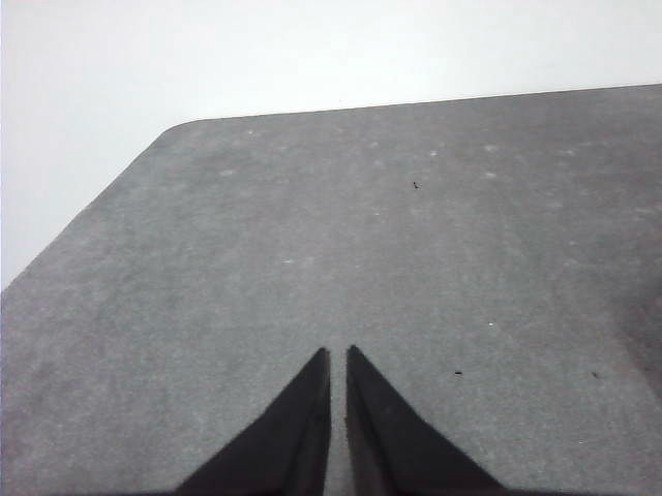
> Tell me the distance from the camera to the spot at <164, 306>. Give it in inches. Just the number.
13.6
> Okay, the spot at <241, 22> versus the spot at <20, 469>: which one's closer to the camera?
spot at <20, 469>
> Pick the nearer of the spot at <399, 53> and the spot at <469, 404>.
spot at <469, 404>
